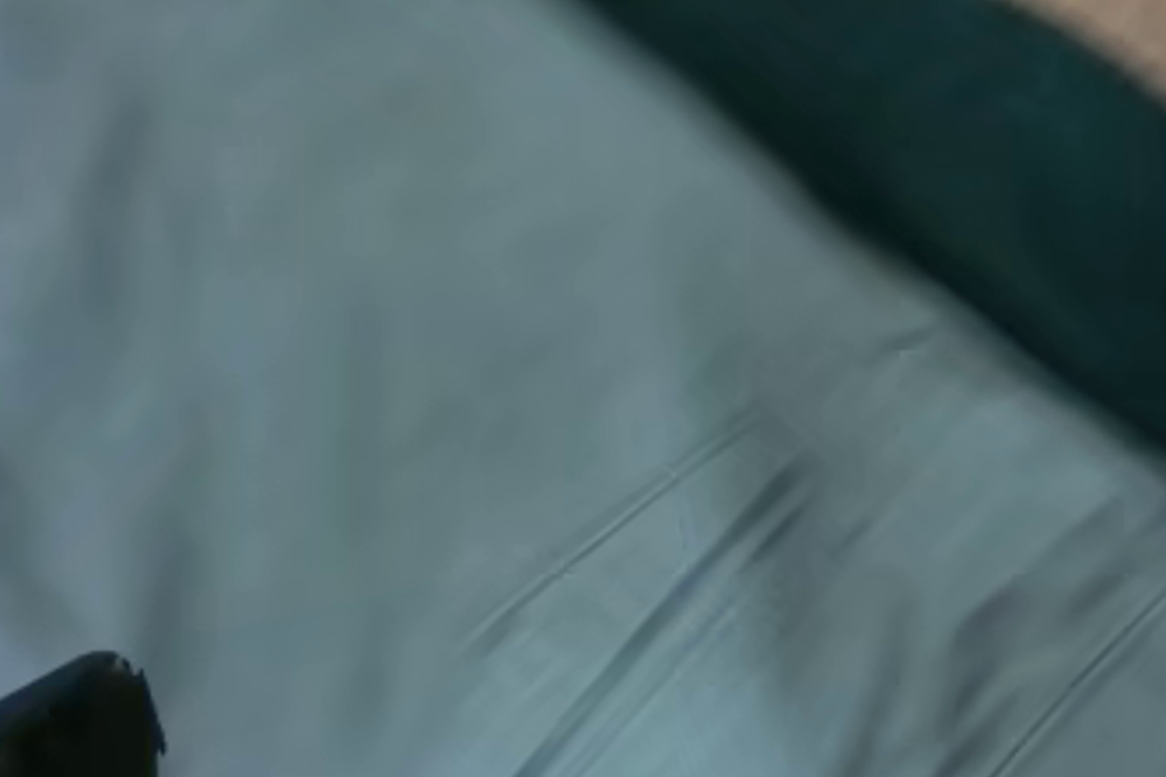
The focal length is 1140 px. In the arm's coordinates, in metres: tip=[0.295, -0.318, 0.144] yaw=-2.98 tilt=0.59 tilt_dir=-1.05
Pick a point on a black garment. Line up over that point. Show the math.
Black garment: at (992, 152)
Spot straight below the gripper: (819, 563)
Error right in the image ~ 0.035 m
Error up in the image ~ 0.082 m
Image right, in the arm's axes = (cos(yaw), sin(yaw)) = (cos(-2.98), sin(-2.98)) = (-0.987, -0.161)
Image up, in the arm's axes = (-sin(yaw), cos(yaw)) = (0.161, -0.987)
Move = error right * image right + error up * image up = 0.035 * (-0.987, -0.161) + 0.082 * (0.161, -0.987) = (-0.021, -0.087) m
Target = tip + move = (0.295, -0.318) + (-0.021, -0.087) = (0.274, -0.405) m
Length of the move = sqrt((-0.021)**2 + (-0.087)**2) = 0.089 m
Lined up to begin with (within 0.02 m)? 0.089 >= 0.02, so no
